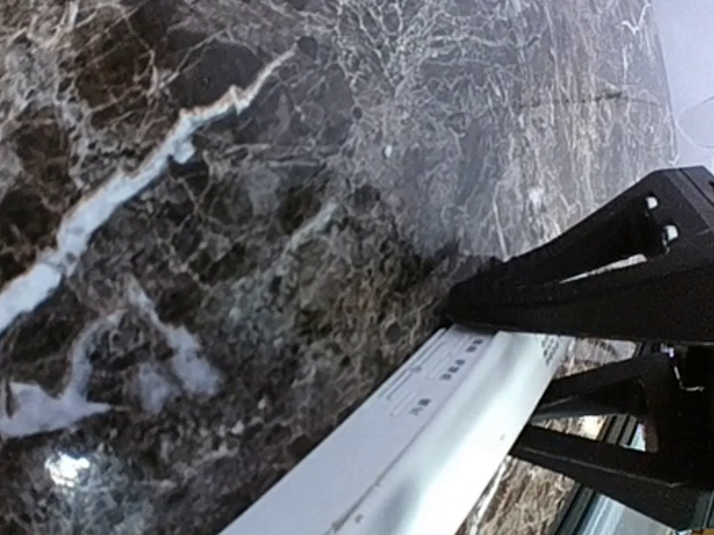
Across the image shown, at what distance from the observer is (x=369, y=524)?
10.0 cm

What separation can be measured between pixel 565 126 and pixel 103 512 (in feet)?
0.80

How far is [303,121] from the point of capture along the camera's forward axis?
0.390ft

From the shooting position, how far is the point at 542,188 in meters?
0.22

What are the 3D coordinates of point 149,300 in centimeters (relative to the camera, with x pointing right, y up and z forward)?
(-3.5, -0.5, 9.2)

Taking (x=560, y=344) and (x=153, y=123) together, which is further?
(x=560, y=344)

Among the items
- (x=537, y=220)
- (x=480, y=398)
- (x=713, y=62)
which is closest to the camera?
(x=480, y=398)

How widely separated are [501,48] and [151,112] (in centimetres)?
14.8

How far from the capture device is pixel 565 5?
0.26m

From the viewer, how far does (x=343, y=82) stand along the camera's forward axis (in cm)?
12.8

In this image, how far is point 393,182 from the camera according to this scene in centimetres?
14.4

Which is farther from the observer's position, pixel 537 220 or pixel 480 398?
pixel 537 220

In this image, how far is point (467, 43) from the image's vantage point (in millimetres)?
175

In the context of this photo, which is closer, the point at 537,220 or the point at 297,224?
the point at 297,224

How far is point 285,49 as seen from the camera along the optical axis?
0.11 meters

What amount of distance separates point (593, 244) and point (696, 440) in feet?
0.22

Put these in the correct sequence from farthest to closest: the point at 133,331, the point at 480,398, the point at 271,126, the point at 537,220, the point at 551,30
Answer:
the point at 551,30
the point at 537,220
the point at 480,398
the point at 271,126
the point at 133,331

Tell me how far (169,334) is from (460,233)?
0.335 feet

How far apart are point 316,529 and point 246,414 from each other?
0.03 meters

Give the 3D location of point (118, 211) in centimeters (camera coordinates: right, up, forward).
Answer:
(-3.9, 1.0, 8.7)

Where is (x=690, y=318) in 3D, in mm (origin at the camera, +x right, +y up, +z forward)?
(77, -10, 113)

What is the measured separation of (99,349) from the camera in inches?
3.32
